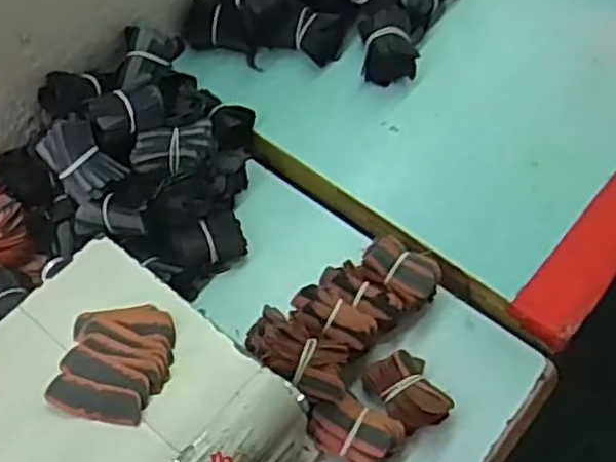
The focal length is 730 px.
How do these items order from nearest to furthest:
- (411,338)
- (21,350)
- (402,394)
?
1. (21,350)
2. (402,394)
3. (411,338)

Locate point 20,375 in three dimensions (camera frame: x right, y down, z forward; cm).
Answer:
(-21.0, 10.5, 50.9)

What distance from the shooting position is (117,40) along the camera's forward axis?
75.9 centimetres

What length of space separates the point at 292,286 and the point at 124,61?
294mm

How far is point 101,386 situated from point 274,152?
0.377 m

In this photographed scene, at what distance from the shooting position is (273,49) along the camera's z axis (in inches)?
33.77

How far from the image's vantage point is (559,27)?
89.7 centimetres

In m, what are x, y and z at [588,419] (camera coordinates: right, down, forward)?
(0.559, 0.380, 1.525)

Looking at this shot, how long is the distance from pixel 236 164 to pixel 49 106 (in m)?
0.193

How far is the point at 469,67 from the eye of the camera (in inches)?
33.64

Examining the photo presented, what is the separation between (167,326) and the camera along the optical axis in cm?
53.1

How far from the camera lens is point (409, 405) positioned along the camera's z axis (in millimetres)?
636

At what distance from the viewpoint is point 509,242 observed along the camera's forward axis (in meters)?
0.793

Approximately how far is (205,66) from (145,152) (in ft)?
0.642

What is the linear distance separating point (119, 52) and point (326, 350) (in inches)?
15.19

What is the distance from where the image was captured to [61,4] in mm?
666

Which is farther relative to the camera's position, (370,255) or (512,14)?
(512,14)

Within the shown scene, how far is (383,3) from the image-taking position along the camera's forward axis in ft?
2.780

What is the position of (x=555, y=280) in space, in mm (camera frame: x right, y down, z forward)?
(240, 50, 745)

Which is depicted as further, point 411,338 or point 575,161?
point 575,161

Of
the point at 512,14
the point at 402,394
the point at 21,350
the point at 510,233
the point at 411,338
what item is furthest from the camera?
the point at 512,14

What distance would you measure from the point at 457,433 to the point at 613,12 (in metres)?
0.535

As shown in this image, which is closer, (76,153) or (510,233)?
(76,153)
